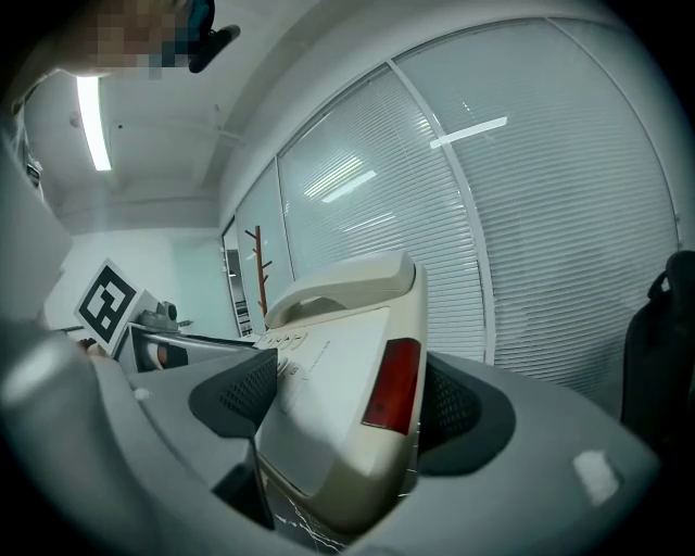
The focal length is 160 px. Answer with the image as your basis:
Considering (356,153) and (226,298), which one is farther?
(226,298)

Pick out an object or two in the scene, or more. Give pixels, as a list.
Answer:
- red panel (396, 380)
- ceiling light (93, 118)

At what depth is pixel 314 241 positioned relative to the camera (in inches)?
44.60

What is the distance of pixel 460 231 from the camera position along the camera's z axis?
0.601m

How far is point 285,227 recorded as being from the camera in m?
1.330

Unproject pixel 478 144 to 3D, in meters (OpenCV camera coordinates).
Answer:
(0.582, -0.575, 0.492)

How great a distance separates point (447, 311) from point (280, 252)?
53.00 inches

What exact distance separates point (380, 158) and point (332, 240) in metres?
0.560

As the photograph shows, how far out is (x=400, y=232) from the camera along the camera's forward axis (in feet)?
2.519

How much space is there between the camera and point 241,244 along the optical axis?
207.9 centimetres

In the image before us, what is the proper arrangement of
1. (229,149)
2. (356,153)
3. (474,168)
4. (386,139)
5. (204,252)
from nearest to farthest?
(474,168) < (386,139) < (356,153) < (229,149) < (204,252)

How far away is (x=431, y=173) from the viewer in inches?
25.08

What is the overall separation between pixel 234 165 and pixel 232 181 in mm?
296

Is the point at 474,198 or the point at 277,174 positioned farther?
the point at 277,174

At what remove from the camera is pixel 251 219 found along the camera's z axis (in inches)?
70.62

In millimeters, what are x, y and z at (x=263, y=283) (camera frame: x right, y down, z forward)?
(-676, 75, 1244)

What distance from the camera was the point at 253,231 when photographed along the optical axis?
1.764m

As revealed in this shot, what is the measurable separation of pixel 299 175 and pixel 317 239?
0.587m
